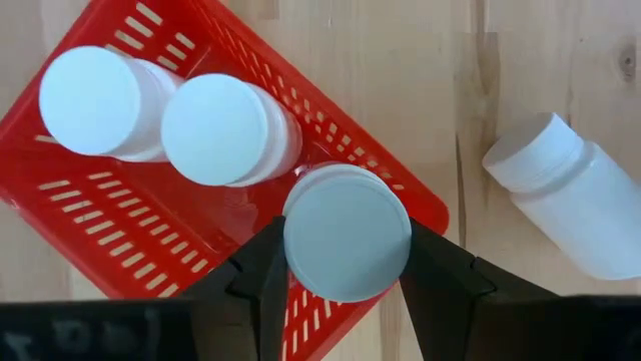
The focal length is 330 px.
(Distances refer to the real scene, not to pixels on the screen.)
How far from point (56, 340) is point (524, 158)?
152mm

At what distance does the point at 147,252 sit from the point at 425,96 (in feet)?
0.51

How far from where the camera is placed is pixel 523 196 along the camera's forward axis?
0.14 m

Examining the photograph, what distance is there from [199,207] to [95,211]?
0.157 ft

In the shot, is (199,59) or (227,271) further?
(199,59)

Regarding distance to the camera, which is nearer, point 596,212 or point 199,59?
point 596,212

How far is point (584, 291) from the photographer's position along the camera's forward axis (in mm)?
167

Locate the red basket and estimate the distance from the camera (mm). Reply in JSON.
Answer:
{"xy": [95, 217], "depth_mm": 148}

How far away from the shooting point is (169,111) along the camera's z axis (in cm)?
10.4

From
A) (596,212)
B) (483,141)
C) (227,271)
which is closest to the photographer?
(227,271)

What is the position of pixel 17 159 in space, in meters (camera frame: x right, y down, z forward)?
(-0.123, -0.008, 0.132)

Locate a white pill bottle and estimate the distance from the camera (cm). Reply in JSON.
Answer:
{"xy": [347, 233], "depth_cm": 8.9}

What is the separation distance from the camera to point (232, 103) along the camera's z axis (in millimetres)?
102

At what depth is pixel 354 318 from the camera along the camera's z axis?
12.4 centimetres

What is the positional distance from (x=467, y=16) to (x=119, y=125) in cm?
16.4

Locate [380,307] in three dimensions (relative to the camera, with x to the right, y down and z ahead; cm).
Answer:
(3.3, 6.9, 17.6)

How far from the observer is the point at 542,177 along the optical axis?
13.3 cm

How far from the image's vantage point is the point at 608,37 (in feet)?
0.52

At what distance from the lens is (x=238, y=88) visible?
0.10 meters
